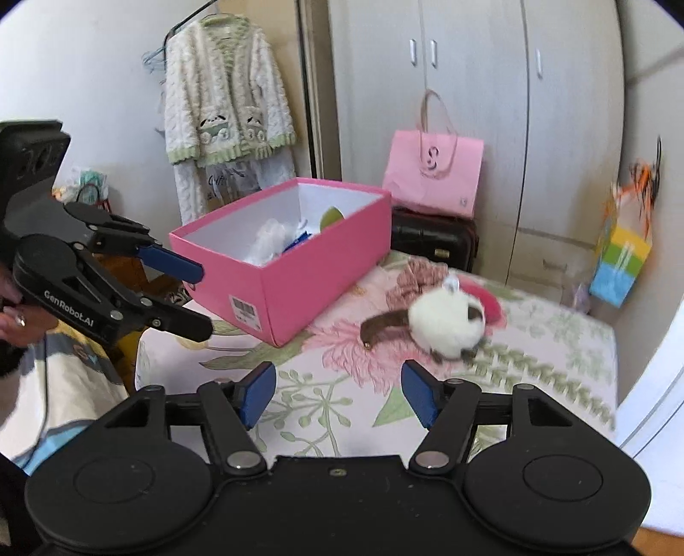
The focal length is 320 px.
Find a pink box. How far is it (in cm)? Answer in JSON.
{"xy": [288, 292], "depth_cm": 34.8}
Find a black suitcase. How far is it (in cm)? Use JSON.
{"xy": [447, 240], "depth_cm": 92.2}
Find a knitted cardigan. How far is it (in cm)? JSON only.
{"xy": [226, 110], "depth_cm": 102.3}
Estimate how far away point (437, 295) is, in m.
0.33
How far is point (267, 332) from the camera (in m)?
0.35
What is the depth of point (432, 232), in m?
0.94
